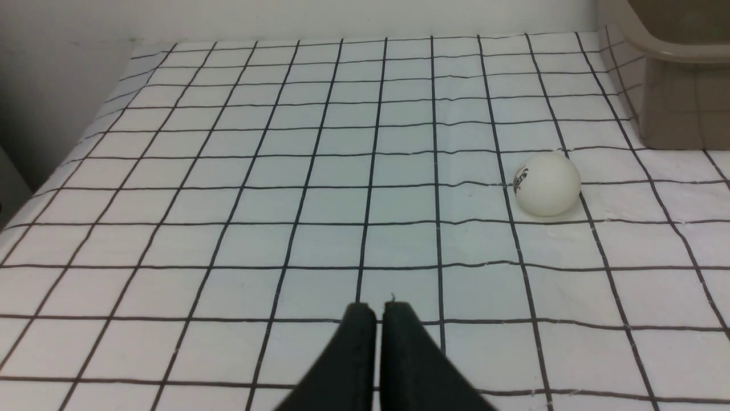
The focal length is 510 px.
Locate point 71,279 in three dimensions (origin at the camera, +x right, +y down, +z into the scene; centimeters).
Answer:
(-18.3, 4.2, 32.1)

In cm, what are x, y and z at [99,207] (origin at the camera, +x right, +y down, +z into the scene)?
(-19.1, -0.3, 36.9)

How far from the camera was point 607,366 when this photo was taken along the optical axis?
0.827 ft

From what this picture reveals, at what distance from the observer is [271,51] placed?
0.527 metres

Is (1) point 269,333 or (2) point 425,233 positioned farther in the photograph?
(2) point 425,233

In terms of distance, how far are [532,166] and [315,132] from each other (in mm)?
179

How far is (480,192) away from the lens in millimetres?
353

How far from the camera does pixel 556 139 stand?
391 mm

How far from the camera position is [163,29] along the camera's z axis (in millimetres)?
546

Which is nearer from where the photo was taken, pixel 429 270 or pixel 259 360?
pixel 259 360

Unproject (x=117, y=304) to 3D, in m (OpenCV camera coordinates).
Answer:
(-0.147, 0.055, 0.305)

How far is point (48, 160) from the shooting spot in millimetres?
675

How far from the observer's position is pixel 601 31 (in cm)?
46.2

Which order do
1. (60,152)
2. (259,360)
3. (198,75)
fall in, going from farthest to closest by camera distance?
(60,152) > (198,75) > (259,360)

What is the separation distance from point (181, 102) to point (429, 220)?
26.5 centimetres

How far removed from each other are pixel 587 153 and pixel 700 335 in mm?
156

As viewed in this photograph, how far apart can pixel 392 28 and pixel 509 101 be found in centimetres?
16.4

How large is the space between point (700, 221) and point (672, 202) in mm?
20

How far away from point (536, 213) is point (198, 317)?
214mm

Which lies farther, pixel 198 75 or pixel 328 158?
pixel 198 75

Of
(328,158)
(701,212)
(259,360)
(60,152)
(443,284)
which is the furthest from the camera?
(60,152)

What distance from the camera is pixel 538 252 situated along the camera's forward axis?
310 mm

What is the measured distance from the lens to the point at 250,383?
0.858 feet
